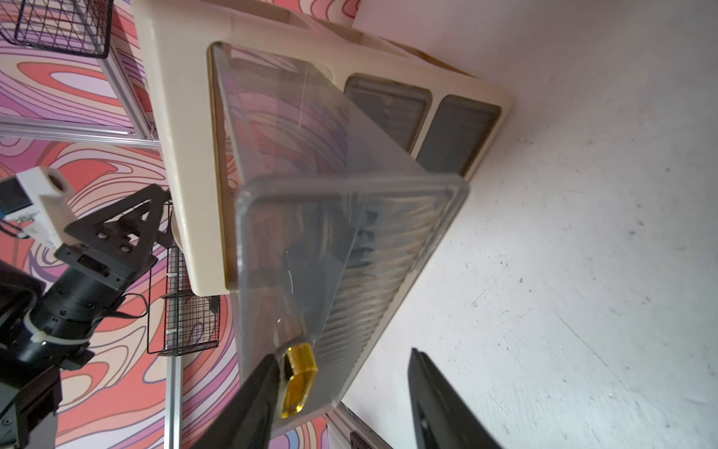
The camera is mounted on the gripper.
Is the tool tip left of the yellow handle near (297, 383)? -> no
